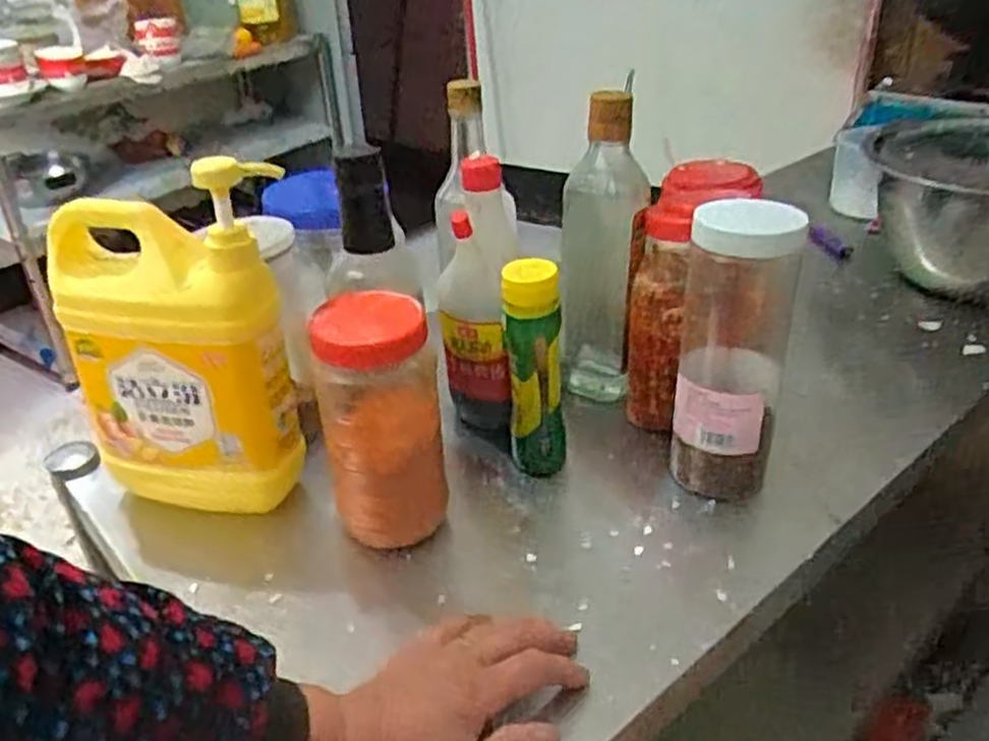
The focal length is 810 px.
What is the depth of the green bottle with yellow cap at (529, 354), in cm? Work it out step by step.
Edge pixels: (527, 256), (542, 477)
True size ~ 16.3 cm
Size in the image = sqrt((542 - 527)**2 + (477 - 256)**2) = 222 px
Depth = focal length * true size / size in the image = 810 * 16.3 / 222 = 59.5 cm
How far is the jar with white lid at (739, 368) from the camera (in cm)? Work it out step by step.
Edge pixels: (755, 198), (706, 497)
True size ~ 21.1 cm
Size in the image = sqrt((755 - 706)**2 + (497 - 198)**2) = 303 px
Depth = focal length * true size / size in the image = 810 * 21.1 / 303 = 56.4 cm
